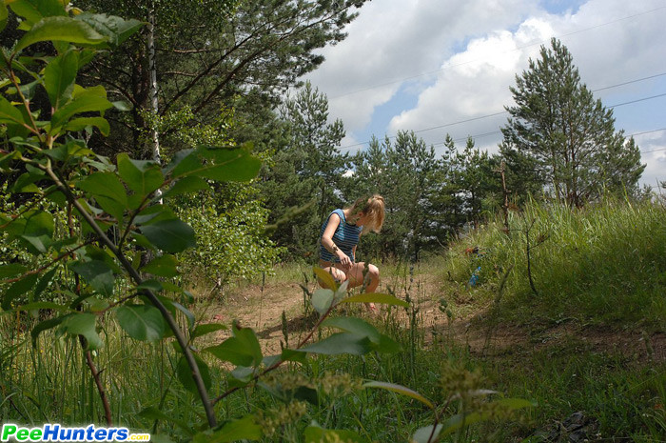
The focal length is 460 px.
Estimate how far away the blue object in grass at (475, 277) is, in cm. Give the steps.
Opposite edges: (479, 266), (470, 286)
True size ~ 24.7 cm
Size in the image = sqrt((479 - 470)**2 + (286 - 266)**2) = 22 px
Depth = focal length * true size / size in the image = 460 * 24.7 / 22 = 516.5 cm
